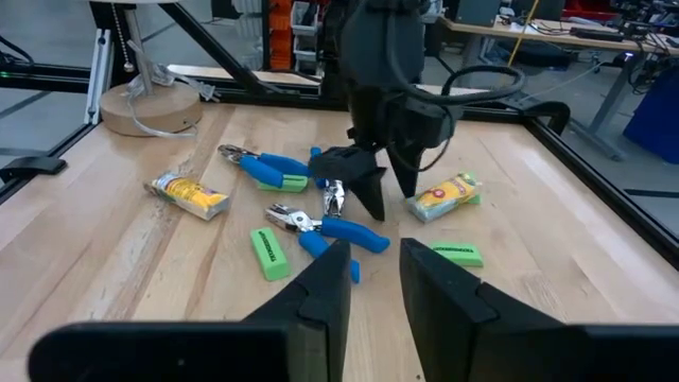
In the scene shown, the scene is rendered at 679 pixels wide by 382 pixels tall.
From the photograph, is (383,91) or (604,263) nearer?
(383,91)

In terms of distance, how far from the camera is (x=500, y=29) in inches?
78.70

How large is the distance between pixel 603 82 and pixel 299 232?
4.712 meters

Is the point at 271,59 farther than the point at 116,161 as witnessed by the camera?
Yes

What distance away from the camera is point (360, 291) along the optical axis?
30.9 cm

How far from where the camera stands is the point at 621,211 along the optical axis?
440 millimetres

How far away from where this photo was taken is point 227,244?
0.340 m

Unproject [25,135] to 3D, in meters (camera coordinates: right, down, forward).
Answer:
(-1.876, -0.351, 2.034)

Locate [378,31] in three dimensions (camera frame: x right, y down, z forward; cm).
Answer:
(2.7, -11.9, 25.1)

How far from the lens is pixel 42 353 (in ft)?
0.118

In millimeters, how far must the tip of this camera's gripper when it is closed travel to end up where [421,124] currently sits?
233

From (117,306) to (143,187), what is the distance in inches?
6.37

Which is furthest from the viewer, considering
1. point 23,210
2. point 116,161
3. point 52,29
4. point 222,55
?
point 52,29

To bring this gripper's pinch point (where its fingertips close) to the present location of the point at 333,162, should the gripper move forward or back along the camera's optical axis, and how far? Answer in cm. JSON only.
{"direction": "forward", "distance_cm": 20.4}

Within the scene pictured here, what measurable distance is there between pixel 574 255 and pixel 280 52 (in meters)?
2.456

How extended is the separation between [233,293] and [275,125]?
324 millimetres

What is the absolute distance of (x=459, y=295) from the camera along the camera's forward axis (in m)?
0.068

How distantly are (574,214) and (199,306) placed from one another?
0.445 metres

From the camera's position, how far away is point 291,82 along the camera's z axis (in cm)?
67.8

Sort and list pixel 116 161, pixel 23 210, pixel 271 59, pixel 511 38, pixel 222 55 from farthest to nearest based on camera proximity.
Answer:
pixel 271 59, pixel 511 38, pixel 222 55, pixel 116 161, pixel 23 210

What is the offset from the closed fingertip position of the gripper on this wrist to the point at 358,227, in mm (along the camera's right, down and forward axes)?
(7, 15, 240)

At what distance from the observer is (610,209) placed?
45.2 cm

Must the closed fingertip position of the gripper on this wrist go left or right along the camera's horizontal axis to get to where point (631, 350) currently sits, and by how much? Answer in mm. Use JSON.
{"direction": "right", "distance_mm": 19}

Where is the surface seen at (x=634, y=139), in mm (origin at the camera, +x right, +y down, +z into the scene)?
(2388, -444, 2770)

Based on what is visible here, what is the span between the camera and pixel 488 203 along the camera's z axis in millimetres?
438

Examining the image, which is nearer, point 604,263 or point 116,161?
point 604,263

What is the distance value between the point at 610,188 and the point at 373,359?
417mm
